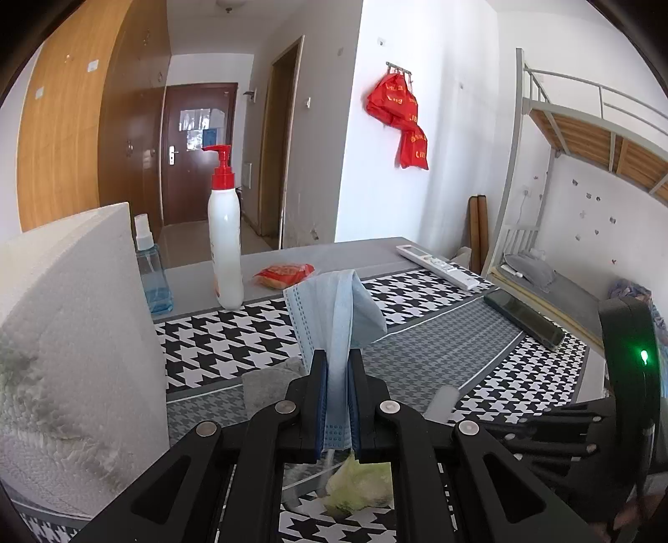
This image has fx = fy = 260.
Of the spot at (373, 198) and the spot at (269, 317), the shallower in depth is the spot at (269, 317).
The spot at (186, 174) appears at a camera distance of 9.2 ft.
Of the spot at (519, 282) and the spot at (242, 105), the one sitting further away is the spot at (242, 105).
